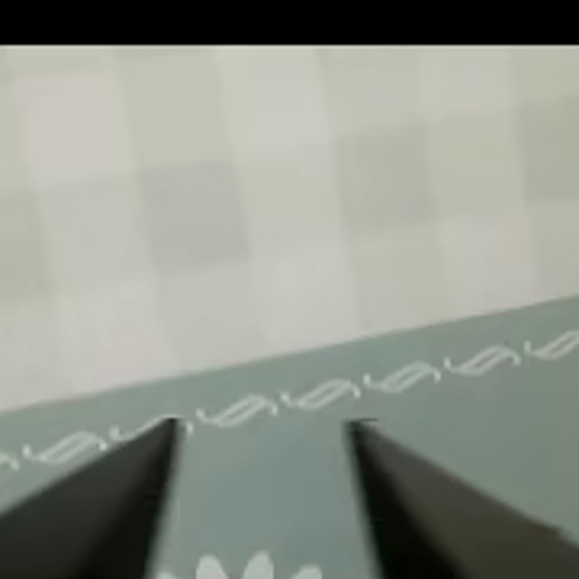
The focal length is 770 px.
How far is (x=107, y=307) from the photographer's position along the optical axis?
0.299 m

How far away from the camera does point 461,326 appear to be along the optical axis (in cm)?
32.0

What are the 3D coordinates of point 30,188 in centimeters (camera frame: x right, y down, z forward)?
(-9.8, -3.8, 29.3)

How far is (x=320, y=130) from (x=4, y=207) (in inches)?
4.91

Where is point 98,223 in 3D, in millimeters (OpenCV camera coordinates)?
(-74, -25, 297)

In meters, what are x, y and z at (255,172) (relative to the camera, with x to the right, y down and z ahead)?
(-0.013, -0.046, 0.305)

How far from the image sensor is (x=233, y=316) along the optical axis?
0.307 metres

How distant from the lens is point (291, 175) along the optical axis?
307mm

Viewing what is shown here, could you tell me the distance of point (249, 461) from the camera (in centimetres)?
31.1

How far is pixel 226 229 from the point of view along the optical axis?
304 mm

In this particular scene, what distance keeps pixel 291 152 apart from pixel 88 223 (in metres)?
0.083

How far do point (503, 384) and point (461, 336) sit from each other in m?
0.028

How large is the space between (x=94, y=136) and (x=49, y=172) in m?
0.022

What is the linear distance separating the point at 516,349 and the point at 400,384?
51mm

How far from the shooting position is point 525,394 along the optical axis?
0.325 metres

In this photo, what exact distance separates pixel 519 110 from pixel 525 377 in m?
0.109

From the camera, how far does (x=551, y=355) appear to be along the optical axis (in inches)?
12.80

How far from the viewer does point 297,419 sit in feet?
1.026
